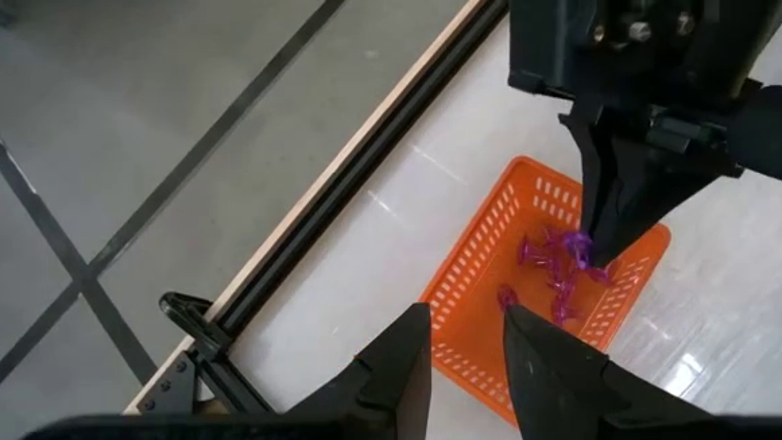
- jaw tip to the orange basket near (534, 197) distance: 9.4 inches
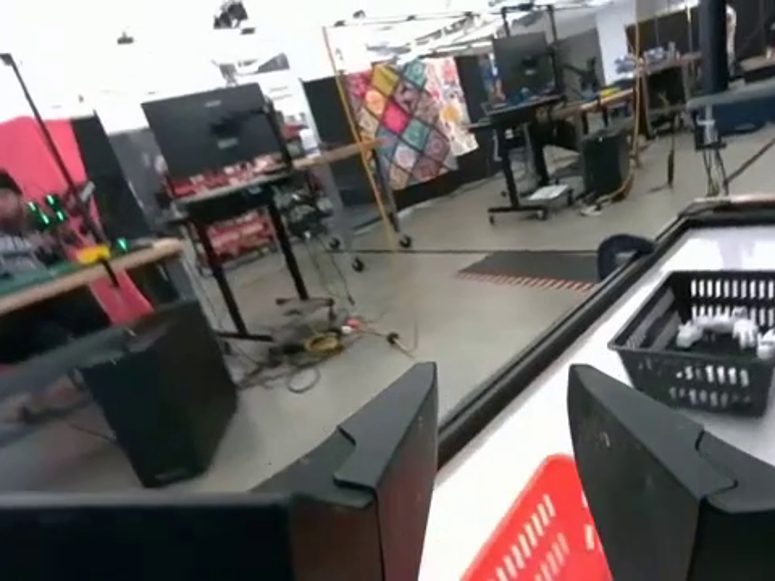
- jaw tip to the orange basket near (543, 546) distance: 7.4 inches
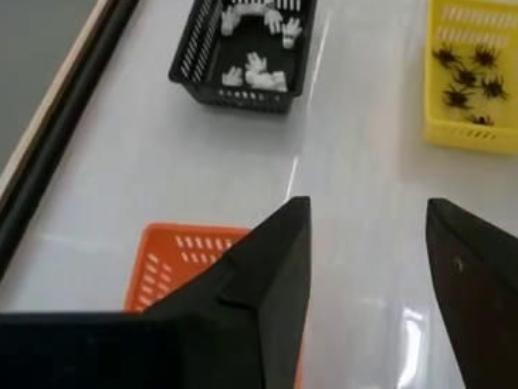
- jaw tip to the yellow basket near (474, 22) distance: 15.9 inches
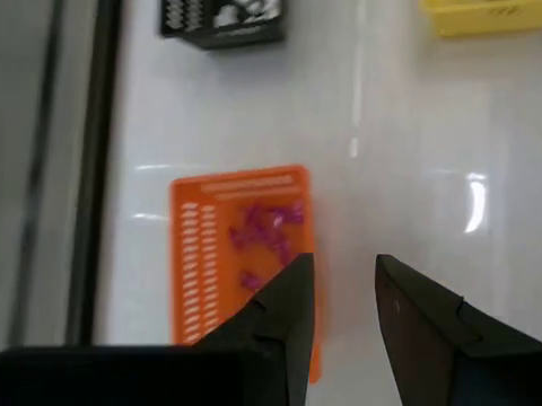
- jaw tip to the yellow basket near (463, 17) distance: 9.5 inches
